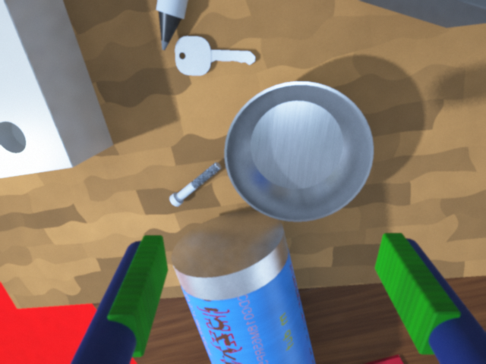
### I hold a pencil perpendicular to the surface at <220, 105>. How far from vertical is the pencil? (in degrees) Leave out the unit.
0

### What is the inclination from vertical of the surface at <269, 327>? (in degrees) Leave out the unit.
57

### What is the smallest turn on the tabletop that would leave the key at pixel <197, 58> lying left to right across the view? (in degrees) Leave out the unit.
2

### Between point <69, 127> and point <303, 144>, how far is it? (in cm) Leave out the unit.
13.5

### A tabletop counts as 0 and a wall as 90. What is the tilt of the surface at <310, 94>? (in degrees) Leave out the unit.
50

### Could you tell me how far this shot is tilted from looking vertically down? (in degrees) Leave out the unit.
24

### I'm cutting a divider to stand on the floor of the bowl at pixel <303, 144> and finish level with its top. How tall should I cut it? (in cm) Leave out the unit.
2.0

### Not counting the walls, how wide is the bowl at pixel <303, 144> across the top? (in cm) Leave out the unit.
7.9

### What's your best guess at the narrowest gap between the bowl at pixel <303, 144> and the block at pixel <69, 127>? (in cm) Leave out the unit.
8.3

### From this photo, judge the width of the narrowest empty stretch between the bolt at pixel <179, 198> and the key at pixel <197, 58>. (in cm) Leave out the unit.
5.5

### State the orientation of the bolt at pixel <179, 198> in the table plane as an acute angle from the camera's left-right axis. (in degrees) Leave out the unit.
41

